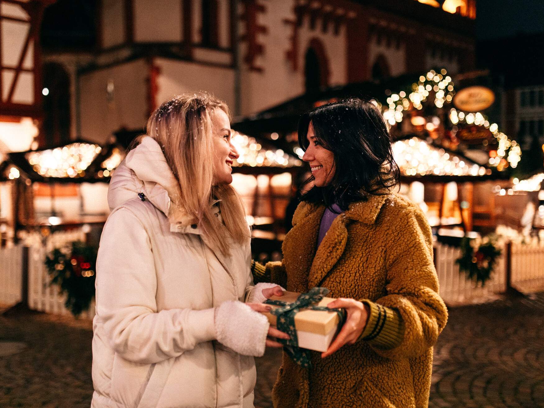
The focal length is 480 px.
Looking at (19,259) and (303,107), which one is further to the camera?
(303,107)

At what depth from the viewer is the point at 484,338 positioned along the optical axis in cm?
695

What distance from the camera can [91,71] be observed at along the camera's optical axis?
18.2 m

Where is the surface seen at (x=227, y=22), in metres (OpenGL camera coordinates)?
(-1.59, 6.43, -17.13)

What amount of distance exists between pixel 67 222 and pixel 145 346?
16097 mm

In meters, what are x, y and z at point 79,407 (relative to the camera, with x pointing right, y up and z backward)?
(-1.90, -2.00, -4.77)

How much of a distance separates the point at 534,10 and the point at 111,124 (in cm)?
1493

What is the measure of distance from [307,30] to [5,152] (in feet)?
38.6

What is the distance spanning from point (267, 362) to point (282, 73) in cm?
1393

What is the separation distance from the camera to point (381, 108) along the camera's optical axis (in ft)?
37.0

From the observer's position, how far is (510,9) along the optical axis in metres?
5.61

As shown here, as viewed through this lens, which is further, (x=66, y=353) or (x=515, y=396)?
(x=66, y=353)

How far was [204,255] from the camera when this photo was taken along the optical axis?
1926mm

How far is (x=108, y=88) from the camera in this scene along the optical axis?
682 inches

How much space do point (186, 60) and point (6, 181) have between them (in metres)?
6.86

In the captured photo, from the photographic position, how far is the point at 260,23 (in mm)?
17267

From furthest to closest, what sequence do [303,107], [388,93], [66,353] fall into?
[303,107], [388,93], [66,353]

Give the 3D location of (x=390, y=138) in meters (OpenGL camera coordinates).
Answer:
(0.56, 0.31, -2.26)

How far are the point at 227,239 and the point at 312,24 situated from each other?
61.9ft

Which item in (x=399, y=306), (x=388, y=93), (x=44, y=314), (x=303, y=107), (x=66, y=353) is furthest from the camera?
(x=303, y=107)

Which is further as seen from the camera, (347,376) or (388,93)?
(388,93)

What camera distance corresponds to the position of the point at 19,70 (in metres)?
15.1

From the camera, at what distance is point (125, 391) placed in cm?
181
